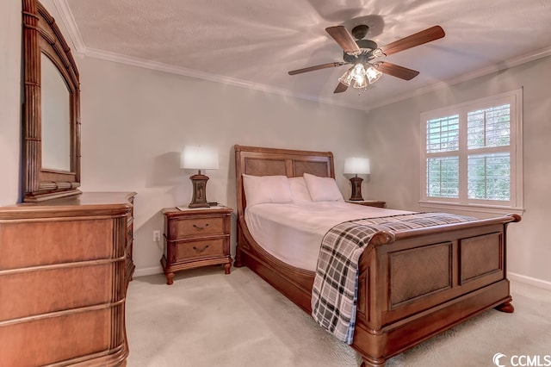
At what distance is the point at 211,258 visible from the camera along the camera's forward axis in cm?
315

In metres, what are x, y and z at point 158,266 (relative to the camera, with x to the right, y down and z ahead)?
(-1.43, 1.02, 3.27)

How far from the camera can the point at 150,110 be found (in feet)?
10.6

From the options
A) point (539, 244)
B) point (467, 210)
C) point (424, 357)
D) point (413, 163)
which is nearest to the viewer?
point (424, 357)

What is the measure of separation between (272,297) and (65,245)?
71.0 inches

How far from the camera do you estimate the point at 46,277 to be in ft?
4.16

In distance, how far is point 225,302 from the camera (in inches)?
97.7

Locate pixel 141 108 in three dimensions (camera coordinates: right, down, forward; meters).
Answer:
(-1.59, -0.89, 3.18)

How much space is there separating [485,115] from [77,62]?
4.78 meters

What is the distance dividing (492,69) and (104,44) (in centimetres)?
442

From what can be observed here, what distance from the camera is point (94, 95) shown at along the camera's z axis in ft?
9.68

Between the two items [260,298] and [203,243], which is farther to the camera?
[203,243]

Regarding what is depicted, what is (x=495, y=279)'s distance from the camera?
2.22 m

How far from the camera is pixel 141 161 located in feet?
10.4

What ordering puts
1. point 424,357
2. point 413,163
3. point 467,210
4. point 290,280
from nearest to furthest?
point 424,357 → point 290,280 → point 467,210 → point 413,163

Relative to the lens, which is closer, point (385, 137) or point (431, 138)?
point (431, 138)

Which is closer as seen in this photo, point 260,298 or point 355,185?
point 260,298

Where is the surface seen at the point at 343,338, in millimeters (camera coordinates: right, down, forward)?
(406, 928, 1603)

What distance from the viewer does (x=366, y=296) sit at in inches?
62.2

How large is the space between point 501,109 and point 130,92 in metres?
4.41

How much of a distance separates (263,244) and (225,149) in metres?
1.46

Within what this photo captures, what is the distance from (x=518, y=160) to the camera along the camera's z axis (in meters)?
3.02

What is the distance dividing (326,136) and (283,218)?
2.39 m
